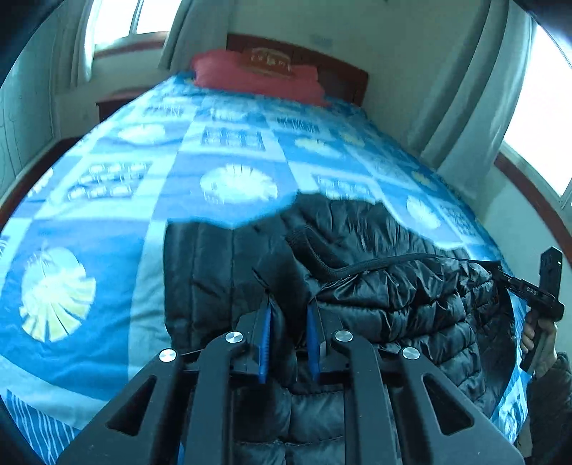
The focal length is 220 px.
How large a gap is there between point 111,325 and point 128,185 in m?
0.237

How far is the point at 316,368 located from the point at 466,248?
67.7 cm

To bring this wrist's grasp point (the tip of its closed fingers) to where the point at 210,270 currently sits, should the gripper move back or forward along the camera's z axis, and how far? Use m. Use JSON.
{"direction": "forward", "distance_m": 0.047}

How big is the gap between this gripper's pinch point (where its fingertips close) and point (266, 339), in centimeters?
5.4

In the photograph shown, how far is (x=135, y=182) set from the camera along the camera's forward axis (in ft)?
0.964

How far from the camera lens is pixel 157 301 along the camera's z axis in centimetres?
18.9

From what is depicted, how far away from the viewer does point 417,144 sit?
2.986 feet

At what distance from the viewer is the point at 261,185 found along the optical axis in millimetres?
385

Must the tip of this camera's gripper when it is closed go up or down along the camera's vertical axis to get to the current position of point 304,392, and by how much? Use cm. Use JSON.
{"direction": "down", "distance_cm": 8.9}

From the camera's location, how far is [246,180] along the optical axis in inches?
15.12

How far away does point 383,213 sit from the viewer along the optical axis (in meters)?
0.374

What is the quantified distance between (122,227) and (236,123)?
1.588ft

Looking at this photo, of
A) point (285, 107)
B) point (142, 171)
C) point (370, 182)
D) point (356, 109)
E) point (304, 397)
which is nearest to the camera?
point (304, 397)

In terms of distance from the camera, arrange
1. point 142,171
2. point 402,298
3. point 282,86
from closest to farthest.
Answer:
point 402,298 → point 142,171 → point 282,86

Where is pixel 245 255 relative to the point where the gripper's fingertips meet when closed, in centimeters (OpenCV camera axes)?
(-4.0, -2.0, 7.5)

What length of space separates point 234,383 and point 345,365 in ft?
0.124

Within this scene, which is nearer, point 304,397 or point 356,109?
point 304,397

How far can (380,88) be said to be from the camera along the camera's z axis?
4.112ft

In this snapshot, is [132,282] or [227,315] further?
[132,282]

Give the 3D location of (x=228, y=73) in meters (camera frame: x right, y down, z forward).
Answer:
(-0.327, -0.915, 0.917)

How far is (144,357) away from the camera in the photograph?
147mm

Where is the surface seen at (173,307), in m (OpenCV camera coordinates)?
(-0.091, 0.053, 0.151)

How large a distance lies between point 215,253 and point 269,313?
0.114 m

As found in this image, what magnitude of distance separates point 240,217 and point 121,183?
225mm

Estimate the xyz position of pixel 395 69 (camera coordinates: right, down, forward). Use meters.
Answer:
(0.757, -1.209, 1.057)

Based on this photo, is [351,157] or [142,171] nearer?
[142,171]

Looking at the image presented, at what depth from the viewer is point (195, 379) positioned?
58 mm
